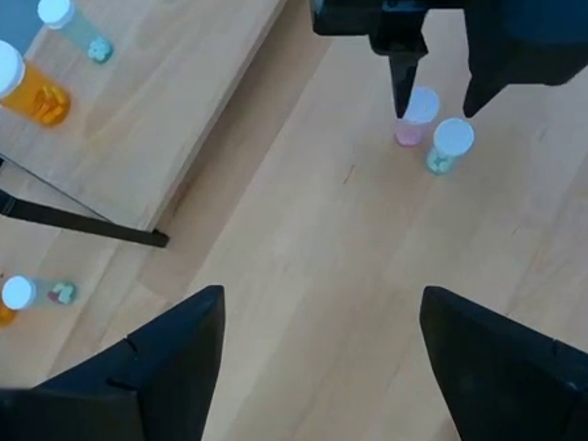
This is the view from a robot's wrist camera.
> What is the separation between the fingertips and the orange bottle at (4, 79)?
32.7 cm
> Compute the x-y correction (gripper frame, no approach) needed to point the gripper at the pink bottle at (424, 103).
right by 9.1 cm, then up by 4.2 cm
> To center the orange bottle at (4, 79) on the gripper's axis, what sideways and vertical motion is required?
left by 21.7 cm, then up by 5.9 cm
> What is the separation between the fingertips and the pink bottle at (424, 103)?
24.5 cm
